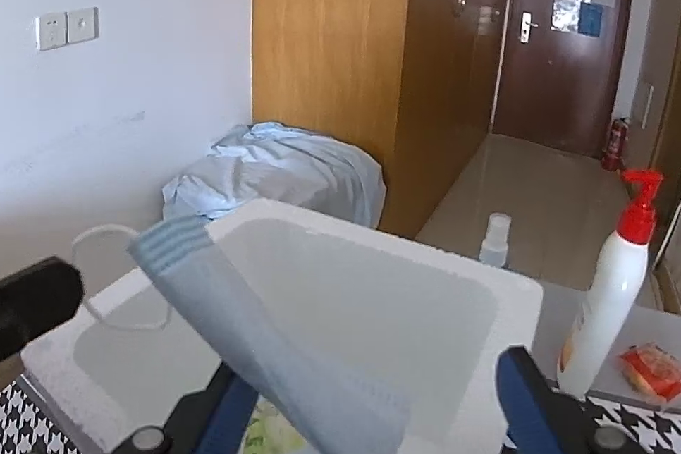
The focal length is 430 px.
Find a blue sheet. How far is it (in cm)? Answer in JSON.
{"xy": [278, 169], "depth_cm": 129.4}
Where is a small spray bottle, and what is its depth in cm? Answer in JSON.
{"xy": [497, 240], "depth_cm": 34.3}
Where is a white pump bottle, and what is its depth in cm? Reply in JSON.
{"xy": [610, 303], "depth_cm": 28.8}
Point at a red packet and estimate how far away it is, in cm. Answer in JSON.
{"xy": [659, 373], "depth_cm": 32.4}
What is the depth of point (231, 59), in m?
1.365
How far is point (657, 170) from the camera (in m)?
2.290
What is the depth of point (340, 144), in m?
1.437
